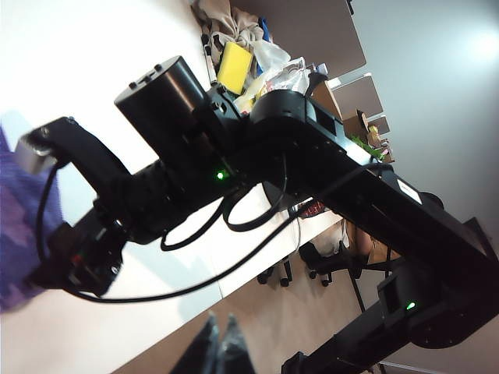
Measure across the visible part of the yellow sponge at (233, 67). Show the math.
Actual size ≈ 7.0 cm
Opposite edges: (220, 64), (247, 71)
Size in pixels = √((247 - 220)² + (71 - 64)²) = 28 px
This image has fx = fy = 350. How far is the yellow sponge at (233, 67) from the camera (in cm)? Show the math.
Depth = focal length × actual size / size in pixels = 350 × 7.0 / 28 = 87.5 cm
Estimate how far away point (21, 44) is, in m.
0.401
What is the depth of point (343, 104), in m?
2.328
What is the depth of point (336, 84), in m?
2.205
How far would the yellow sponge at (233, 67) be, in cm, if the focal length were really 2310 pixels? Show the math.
Depth = focal length × actual size / size in pixels = 2310 × 7.0 / 28 = 577.5 cm
